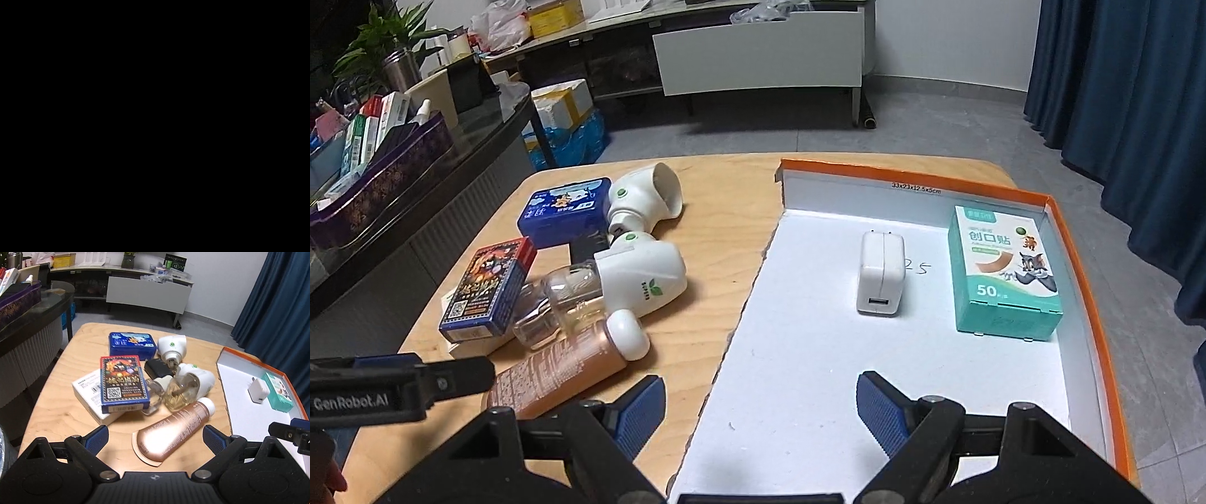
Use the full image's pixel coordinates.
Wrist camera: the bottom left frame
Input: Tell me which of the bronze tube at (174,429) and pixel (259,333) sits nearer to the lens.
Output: The bronze tube at (174,429).
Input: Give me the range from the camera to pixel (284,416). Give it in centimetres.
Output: 29.8 cm.
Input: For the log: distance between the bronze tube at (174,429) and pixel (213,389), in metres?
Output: 0.148 m.
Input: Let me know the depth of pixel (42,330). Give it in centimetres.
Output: 36.1 cm.
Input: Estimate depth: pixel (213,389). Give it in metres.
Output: 0.306 m.
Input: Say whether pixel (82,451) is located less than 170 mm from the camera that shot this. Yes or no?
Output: Yes.
